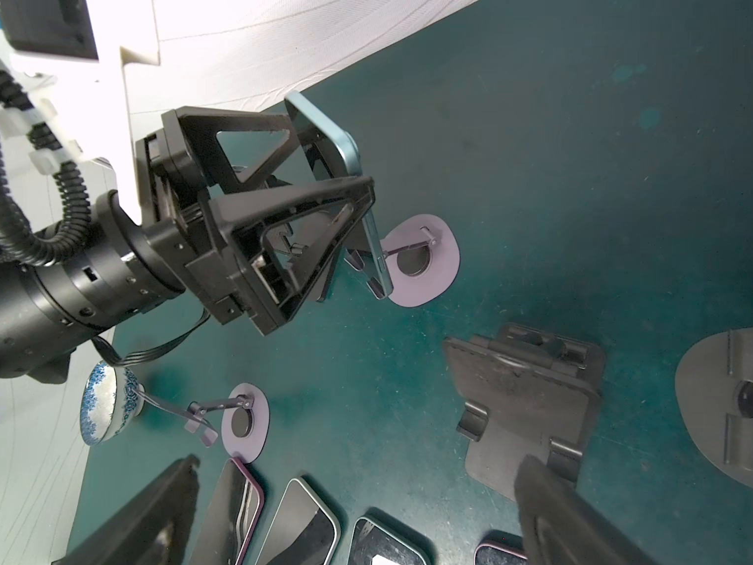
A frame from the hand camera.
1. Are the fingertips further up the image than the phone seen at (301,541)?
Yes.
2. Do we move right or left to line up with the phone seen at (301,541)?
Left.
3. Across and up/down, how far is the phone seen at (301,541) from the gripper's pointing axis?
2.0 in to the left / 10.5 in down.
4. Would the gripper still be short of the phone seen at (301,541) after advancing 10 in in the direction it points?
No.
